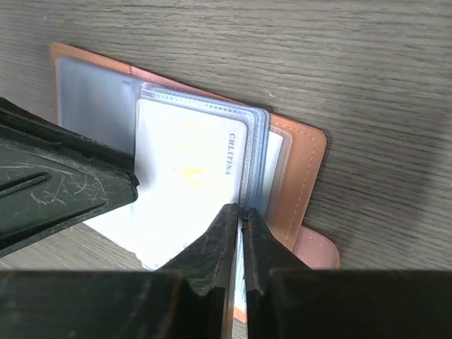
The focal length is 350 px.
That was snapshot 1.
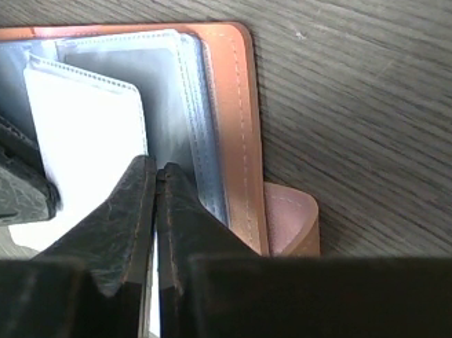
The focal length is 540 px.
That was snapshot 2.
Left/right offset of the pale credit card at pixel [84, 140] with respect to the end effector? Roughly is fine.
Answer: Left by 1 inch.
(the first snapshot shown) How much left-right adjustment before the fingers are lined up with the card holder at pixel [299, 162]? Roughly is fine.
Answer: Right by 1 inch.
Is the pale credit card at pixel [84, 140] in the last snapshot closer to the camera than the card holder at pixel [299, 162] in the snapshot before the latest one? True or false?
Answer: False.
